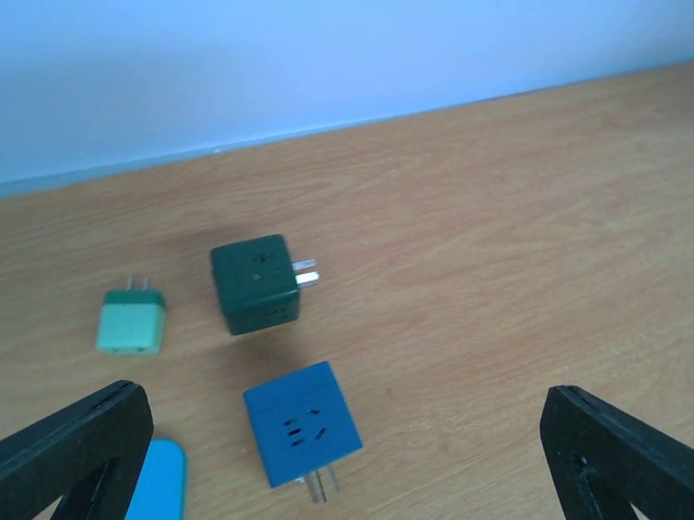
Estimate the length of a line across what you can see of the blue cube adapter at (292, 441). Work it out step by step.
Real span: about 5.8 cm
Edges: (260, 453), (352, 420)
Span in pixels = sqrt((352 - 260)^2 + (453 - 420)^2) = 98 px
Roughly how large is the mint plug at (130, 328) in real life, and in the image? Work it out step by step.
Real span: about 4.9 cm
Edges: (126, 354), (138, 289)
Span in pixels = sqrt((138 - 126)^2 + (354 - 289)^2) = 66 px
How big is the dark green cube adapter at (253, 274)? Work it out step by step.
Real span: about 6.9 cm
Edges: (245, 241), (267, 327)
Span in pixels = sqrt((267 - 245)^2 + (327 - 241)^2) = 89 px
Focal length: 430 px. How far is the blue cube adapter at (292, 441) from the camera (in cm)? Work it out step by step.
Depth = focal length * real span / span in pixels = 430 * 5.8 / 98 = 25.4 cm
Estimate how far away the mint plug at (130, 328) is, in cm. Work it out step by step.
Depth = focal length * real span / span in pixels = 430 * 4.9 / 66 = 31.9 cm
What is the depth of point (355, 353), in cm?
34.4
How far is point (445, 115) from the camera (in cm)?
49.1
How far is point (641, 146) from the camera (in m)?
0.504
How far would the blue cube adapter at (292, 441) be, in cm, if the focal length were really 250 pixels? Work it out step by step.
Depth = focal length * real span / span in pixels = 250 * 5.8 / 98 = 14.8 cm
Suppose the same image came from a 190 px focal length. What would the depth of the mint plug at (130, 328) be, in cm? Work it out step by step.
Depth = focal length * real span / span in pixels = 190 * 4.9 / 66 = 14.1 cm
